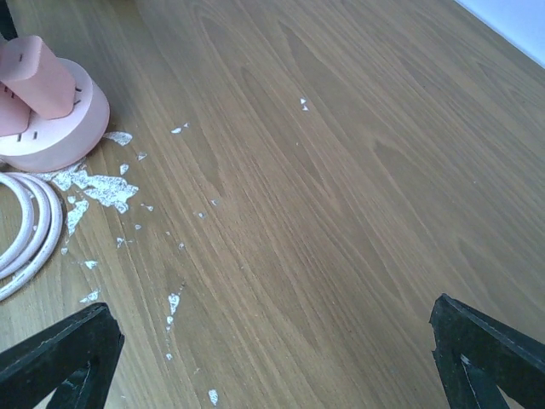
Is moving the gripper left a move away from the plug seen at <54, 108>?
nope
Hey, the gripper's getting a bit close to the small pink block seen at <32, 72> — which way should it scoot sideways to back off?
right
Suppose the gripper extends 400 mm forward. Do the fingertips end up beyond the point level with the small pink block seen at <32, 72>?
yep
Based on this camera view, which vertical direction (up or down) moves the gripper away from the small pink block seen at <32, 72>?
down
